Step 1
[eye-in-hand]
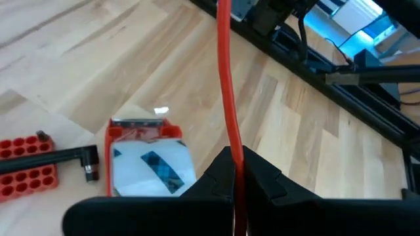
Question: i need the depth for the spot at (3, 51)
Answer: 0.212 metres

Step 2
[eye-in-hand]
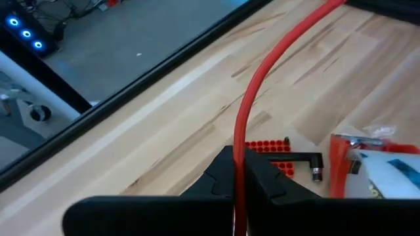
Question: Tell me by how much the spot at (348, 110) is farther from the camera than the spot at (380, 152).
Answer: 0.109 metres

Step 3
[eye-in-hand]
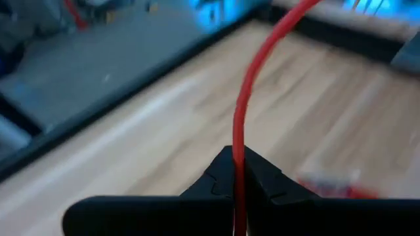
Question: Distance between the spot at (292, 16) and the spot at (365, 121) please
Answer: 0.263 metres

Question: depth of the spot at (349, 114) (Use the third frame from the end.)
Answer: 0.392 metres

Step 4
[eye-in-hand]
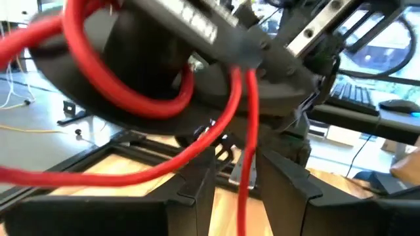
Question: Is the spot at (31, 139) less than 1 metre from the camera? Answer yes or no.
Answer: no

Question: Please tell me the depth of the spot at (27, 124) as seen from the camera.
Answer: 2.175 metres

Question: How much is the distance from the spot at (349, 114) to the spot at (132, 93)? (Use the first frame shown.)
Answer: 0.379 metres

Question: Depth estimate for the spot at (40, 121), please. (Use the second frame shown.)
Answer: 1.586 metres

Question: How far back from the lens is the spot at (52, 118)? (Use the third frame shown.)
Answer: 1.561 metres

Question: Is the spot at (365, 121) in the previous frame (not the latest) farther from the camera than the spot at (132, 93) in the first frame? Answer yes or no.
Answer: yes

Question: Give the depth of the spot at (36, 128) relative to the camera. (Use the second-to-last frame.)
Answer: 1.243 metres

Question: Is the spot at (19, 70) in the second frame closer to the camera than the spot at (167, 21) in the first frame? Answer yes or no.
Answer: no

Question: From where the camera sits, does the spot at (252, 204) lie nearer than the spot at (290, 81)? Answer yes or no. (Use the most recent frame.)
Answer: no

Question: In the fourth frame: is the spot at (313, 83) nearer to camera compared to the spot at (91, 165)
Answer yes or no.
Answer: yes

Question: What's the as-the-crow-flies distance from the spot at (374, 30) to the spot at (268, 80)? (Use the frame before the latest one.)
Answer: 0.233 metres

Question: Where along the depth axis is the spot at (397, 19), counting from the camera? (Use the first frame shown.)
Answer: 0.543 metres

